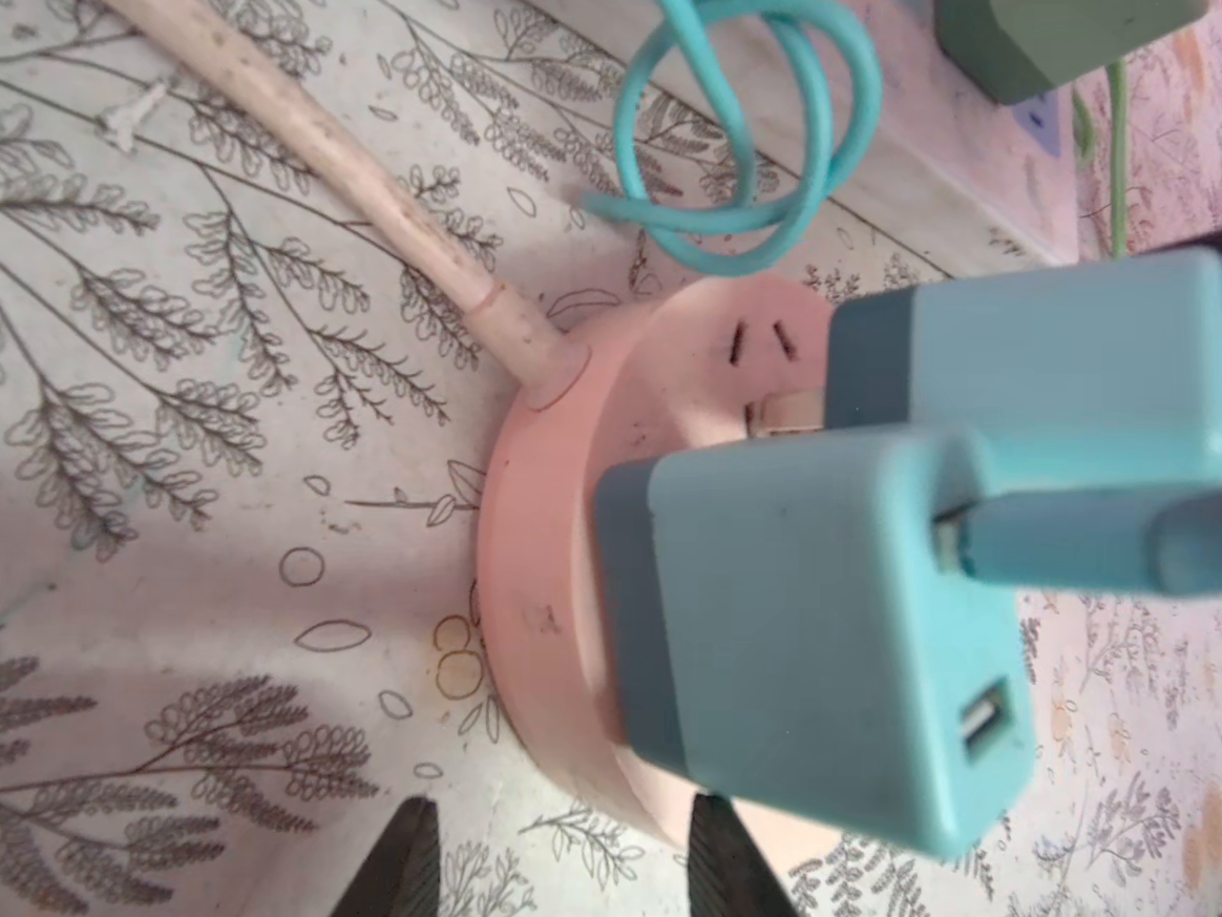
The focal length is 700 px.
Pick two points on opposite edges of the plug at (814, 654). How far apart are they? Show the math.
Actual size ≈ 4.7 cm
Edges: (617, 679), (1018, 629)
Size in pixels = √((1018 - 617)² + (679 - 629)²) = 404 px
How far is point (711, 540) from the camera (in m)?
0.080
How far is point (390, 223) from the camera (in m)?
0.119
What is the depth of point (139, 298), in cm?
9.7
